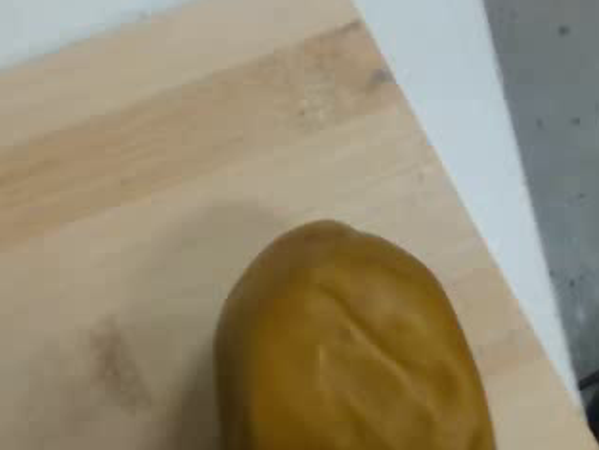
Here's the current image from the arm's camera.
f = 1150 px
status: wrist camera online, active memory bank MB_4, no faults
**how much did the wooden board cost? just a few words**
can't tell from a photo

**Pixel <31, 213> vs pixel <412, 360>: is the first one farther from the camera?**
Yes.

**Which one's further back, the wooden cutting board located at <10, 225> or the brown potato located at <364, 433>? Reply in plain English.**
Of the two, the wooden cutting board located at <10, 225> and the brown potato located at <364, 433>, the farther is the wooden cutting board.

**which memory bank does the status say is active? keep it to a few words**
memory bank MB_4

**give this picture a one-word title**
lump

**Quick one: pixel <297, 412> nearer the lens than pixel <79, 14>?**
Yes.

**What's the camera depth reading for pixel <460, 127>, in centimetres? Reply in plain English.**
Measured from the camera, pixel <460, 127> is 31.1cm away.

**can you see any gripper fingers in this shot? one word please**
no

